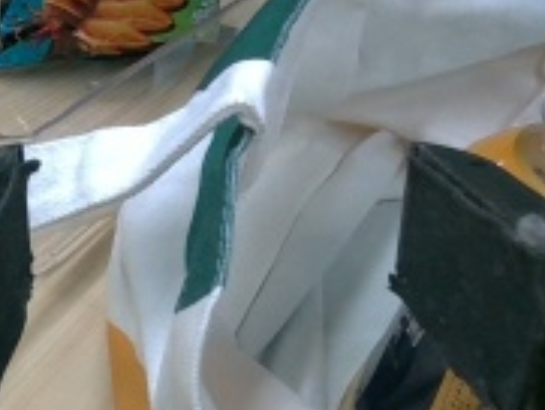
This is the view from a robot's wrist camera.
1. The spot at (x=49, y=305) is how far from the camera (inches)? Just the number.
10.7
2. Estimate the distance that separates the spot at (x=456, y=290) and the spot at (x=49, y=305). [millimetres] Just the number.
216
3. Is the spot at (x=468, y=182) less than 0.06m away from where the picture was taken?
No.
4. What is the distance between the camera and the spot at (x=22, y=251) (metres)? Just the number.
0.092
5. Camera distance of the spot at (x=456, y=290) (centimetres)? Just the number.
9.3
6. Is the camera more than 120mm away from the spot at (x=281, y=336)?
Yes.
